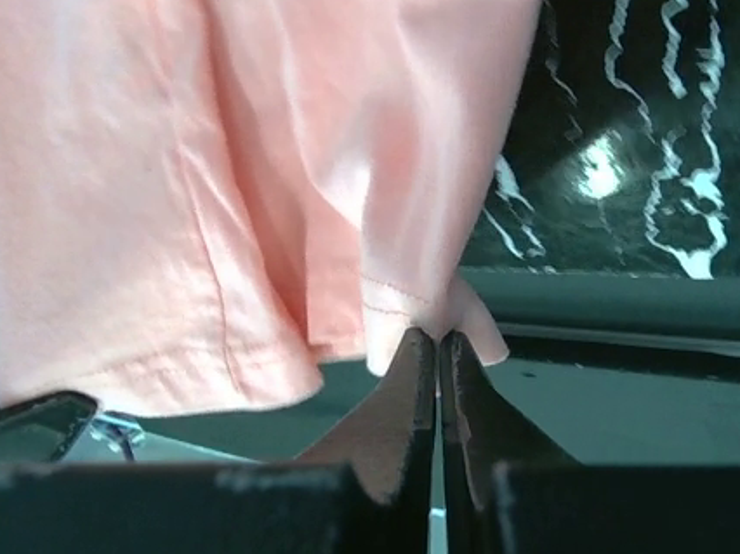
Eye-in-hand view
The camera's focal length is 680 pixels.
Order the spot at pixel [468, 327] and the spot at pixel [63, 311] by distance to the camera: which is closest?
Answer:
The spot at pixel [468, 327].
the depth at the spot at pixel [132, 306]?
Answer:
Roughly 23.8 cm.
Out of the spot at pixel [193, 184] and the spot at pixel [384, 110], which one is the farther away?
Answer:
The spot at pixel [193, 184].
The spot at pixel [468, 327] from the spot at pixel [139, 306], distance?
Answer:
Roughly 13.1 cm.
The spot at pixel [139, 306] — depth?
Answer:
Roughly 23.7 cm.
How far from the camera would you say the spot at pixel [70, 52] is?
Answer:
Roughly 22.8 cm.
